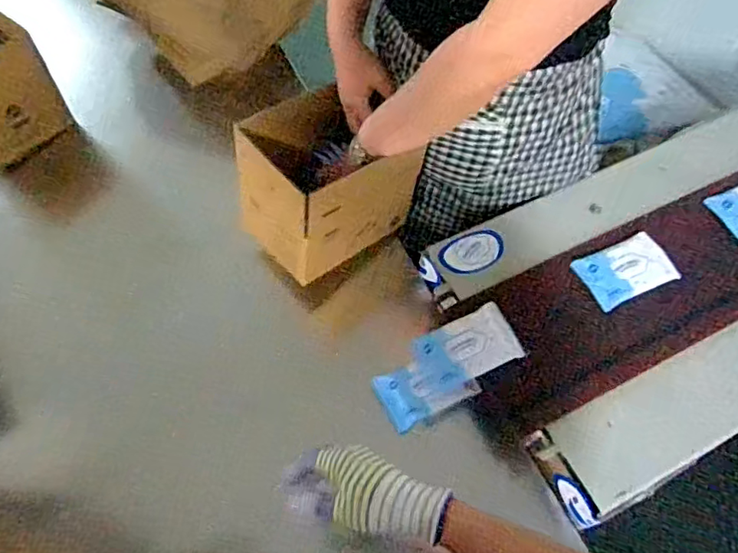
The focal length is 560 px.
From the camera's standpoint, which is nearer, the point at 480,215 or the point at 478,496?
the point at 478,496

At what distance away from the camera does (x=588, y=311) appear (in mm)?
814

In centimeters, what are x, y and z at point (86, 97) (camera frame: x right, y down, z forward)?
(-68.4, -43.3, 135.5)

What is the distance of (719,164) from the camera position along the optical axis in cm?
128.1

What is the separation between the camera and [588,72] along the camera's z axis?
2.572 feet

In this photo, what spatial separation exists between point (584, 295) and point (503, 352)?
0.578 feet

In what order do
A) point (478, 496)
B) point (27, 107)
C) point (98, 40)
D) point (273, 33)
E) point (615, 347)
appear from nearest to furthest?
1. point (615, 347)
2. point (478, 496)
3. point (27, 107)
4. point (273, 33)
5. point (98, 40)

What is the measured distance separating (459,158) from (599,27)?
0.25 m

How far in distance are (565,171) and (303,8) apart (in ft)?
2.28

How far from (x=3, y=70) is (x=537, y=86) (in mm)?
943

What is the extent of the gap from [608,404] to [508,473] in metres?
0.19

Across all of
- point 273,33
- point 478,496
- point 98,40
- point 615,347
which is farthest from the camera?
point 98,40

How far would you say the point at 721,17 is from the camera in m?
1.47

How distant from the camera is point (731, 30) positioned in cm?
146.0

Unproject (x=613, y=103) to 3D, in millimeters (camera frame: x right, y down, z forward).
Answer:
(642, -453, 1464)

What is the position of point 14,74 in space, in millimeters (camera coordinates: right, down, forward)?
(-650, -370, 1027)

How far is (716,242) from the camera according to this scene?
92.2 cm

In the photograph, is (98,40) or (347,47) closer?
(347,47)

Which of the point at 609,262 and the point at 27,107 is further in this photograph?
the point at 27,107

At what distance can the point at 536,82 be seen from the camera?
742mm

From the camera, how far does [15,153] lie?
109.6 centimetres

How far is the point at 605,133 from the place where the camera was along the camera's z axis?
1.41m

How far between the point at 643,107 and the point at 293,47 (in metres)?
0.90
